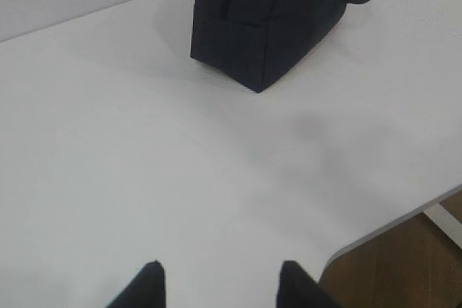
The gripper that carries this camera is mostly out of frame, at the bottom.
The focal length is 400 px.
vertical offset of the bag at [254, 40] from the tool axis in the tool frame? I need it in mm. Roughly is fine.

64mm up

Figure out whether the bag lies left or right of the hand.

Right

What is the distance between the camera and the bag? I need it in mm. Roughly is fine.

Around 430mm

